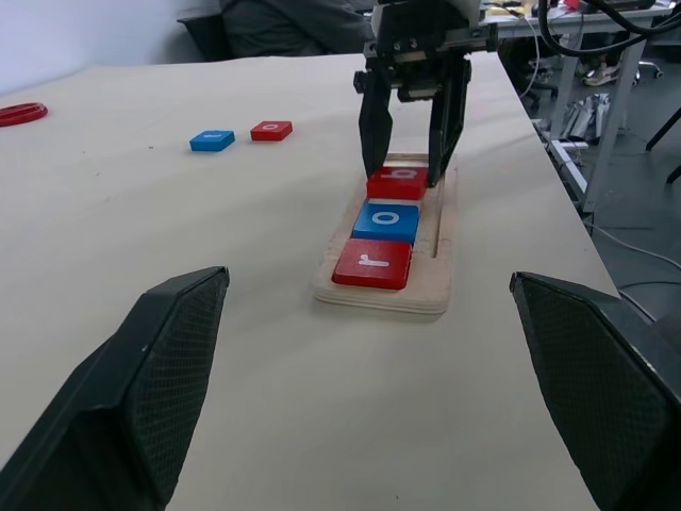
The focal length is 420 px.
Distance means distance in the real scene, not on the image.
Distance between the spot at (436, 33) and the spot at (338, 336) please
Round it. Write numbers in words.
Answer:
sixteen centimetres
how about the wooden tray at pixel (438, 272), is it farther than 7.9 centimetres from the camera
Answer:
yes
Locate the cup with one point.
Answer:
cup not visible
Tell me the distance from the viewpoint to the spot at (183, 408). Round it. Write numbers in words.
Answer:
seven centimetres
